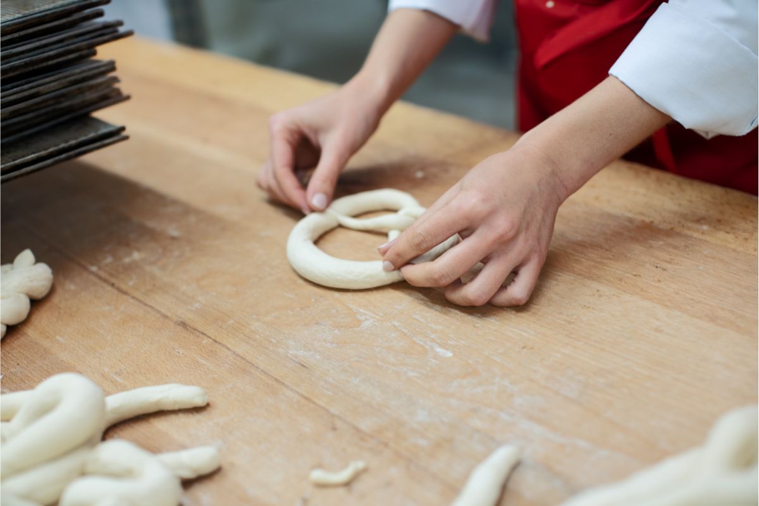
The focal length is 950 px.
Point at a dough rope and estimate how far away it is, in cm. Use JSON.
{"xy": [346, 217], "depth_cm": 79.0}
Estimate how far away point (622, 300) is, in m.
0.671
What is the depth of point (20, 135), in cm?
72.5
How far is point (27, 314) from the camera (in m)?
0.708
